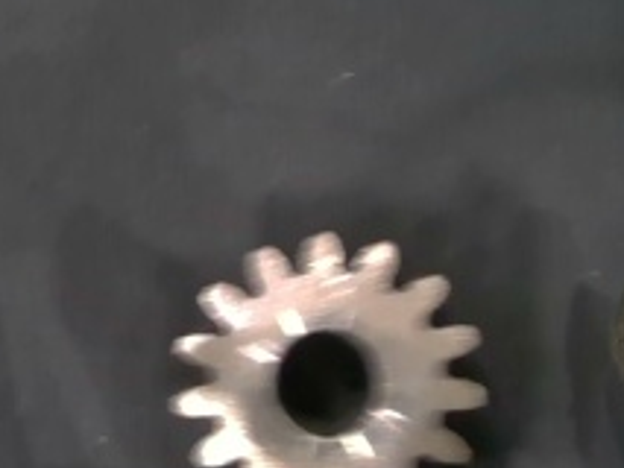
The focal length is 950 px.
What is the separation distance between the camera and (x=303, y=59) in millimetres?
164

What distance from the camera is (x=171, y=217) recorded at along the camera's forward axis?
0.162 meters

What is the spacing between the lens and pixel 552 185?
16.4 centimetres

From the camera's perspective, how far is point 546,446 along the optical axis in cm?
16.2

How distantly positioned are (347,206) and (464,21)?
0.035 meters

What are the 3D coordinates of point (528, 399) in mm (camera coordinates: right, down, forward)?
(35, 28, 162)

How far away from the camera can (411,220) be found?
16.3cm

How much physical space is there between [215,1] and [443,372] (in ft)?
0.238

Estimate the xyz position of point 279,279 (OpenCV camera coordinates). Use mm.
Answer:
(-5, 7, 152)

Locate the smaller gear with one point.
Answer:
[329,381]

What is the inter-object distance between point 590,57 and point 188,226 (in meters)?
0.071

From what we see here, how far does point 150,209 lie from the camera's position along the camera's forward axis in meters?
0.162

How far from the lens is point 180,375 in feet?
0.527

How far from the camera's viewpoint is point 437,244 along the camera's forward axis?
0.163 metres

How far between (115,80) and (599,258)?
0.280 ft
